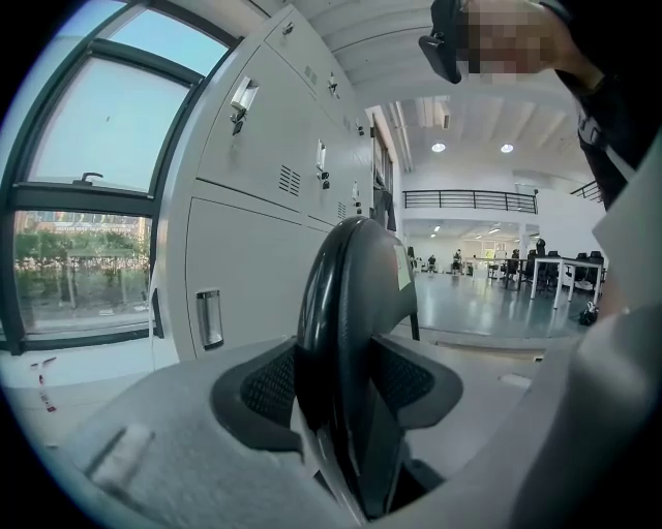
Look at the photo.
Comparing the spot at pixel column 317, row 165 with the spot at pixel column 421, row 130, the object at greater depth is the spot at pixel column 421, row 130.
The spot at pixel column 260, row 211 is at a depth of 286mm.
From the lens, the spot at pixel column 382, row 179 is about 3991mm away.
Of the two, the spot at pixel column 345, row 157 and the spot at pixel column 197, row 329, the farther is the spot at pixel column 345, row 157.
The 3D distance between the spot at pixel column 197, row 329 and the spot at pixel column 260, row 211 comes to 238mm.
